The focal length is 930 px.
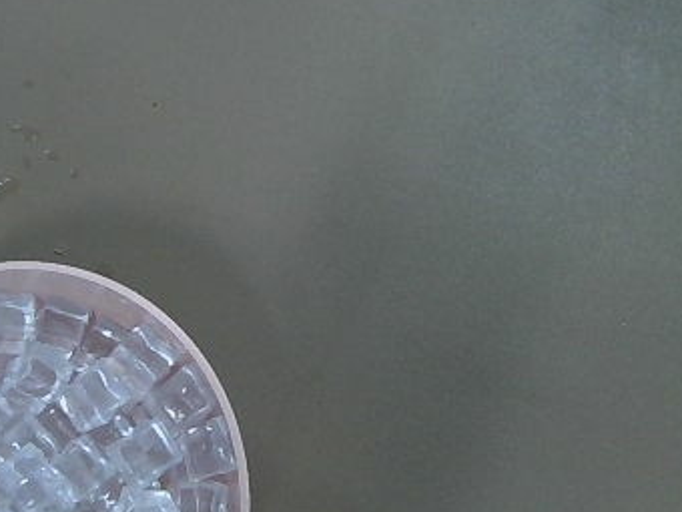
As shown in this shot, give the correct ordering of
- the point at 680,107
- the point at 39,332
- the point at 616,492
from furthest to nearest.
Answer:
1. the point at 680,107
2. the point at 616,492
3. the point at 39,332

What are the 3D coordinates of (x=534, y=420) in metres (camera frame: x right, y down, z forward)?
(0.091, 0.078, 0.447)

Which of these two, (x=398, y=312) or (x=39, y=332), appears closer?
(x=39, y=332)

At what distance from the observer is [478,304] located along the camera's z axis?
1.513 feet

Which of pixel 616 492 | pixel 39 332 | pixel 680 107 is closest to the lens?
pixel 39 332

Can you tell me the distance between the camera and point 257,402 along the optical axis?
1.496ft

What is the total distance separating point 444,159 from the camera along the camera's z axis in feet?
1.572

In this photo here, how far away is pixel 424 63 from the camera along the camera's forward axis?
19.36 inches

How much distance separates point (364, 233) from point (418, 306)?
46 millimetres

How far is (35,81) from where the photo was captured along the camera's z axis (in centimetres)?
50.2

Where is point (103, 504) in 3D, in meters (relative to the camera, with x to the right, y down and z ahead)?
(-0.103, 0.108, 0.393)

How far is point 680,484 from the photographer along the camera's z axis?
437mm

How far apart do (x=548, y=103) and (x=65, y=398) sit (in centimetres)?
27.8

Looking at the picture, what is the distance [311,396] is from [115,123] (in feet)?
0.596

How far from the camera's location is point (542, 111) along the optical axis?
482mm

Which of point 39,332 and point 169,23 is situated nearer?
point 39,332

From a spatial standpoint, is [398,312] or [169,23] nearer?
[398,312]

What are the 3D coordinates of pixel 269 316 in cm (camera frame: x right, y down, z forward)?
(-3.6, 3.0, 46.5)

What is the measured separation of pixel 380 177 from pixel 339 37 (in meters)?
0.081

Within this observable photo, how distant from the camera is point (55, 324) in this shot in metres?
0.410

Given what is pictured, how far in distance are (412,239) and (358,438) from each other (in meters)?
0.102

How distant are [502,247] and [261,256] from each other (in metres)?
0.120

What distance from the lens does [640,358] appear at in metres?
0.451
